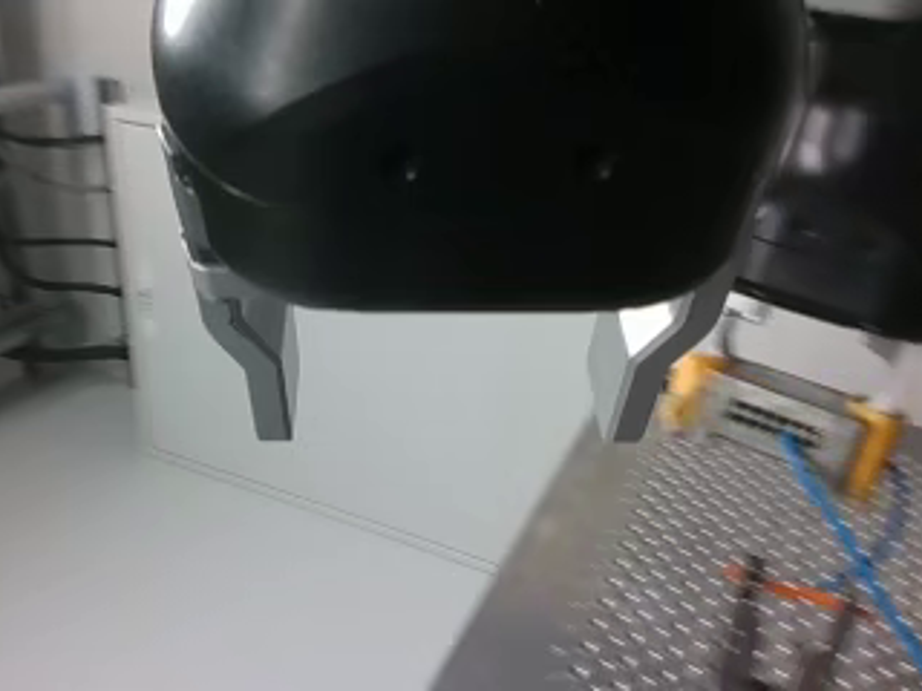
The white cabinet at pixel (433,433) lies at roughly 150 centimetres from the camera.
